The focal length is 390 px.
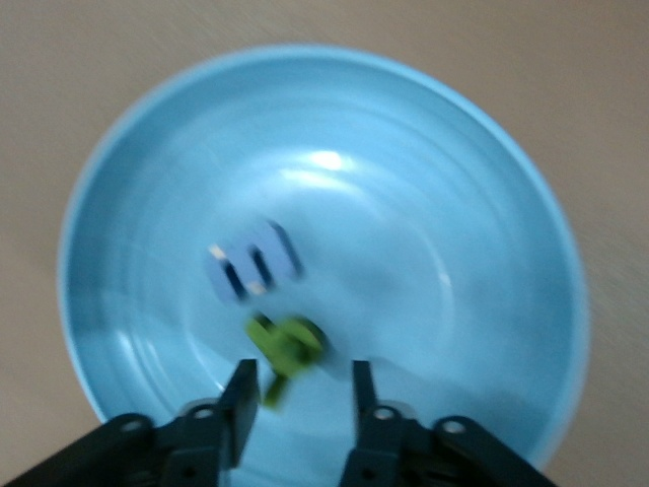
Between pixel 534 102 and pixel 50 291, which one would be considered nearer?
pixel 534 102

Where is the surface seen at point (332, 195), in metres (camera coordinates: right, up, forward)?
(0.002, 0.021, 0.155)

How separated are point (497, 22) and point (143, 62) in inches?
5.51

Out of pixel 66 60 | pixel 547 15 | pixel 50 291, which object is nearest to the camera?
pixel 547 15

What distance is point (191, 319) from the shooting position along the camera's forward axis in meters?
0.17

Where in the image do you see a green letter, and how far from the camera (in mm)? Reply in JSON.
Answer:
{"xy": [289, 350], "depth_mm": 164}

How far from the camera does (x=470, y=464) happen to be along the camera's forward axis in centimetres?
9.4

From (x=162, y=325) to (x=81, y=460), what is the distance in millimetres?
84

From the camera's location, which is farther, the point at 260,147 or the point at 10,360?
the point at 10,360

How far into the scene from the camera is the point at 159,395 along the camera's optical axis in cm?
17.8

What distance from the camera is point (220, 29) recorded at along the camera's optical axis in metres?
0.16

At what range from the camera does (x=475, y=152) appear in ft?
0.43

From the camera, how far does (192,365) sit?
0.18 metres

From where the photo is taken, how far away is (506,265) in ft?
0.46

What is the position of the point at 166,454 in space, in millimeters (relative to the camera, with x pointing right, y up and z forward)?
(-44, -56, 105)

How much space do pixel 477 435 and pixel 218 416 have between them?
74 millimetres

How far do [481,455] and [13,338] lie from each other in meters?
0.23

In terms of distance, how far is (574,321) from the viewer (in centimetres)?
13.1
